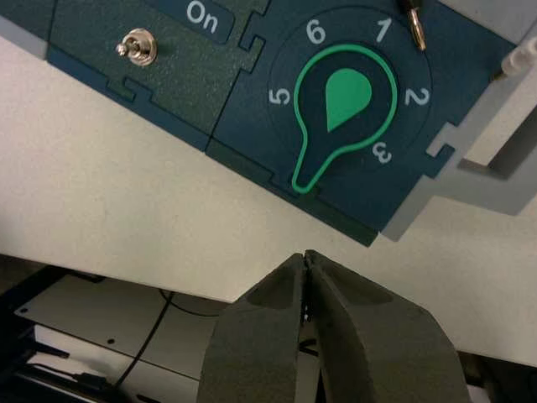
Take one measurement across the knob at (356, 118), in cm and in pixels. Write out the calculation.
Physical span ≈ 4.0 cm
Edges: (295, 117), (393, 119)
Span in pixels = √((393 - 295)² + (119 - 117)²) = 98 px
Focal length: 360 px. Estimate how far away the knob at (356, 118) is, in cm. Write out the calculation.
Distance from the camera = focal length · physical span / span in pixels = 360 · 4.0 / 98 = 14.7 cm
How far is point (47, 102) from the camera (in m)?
0.298
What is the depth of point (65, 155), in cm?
31.3
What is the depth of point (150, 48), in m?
0.171
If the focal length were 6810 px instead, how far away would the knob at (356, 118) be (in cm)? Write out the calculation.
Distance from the camera = focal length · physical span / span in pixels = 6810 · 4.0 / 98 = 278.0 cm
